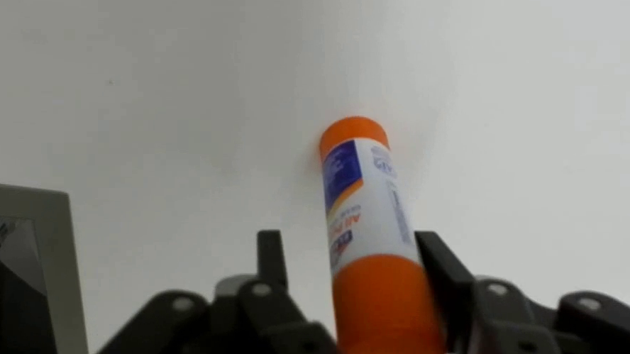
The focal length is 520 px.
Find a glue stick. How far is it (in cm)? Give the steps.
Pixel: (377, 234)
Edges: (330, 259), (416, 243)
Apparent size = √((416 - 330)² + (259 - 243)²) = 87 px
True size ≈ 2.5 cm
Depth = focal length × true size / apparent size = 520 × 2.5 / 87 = 14.9 cm
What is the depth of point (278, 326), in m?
0.105
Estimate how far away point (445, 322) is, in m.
0.137
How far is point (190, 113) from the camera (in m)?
0.206
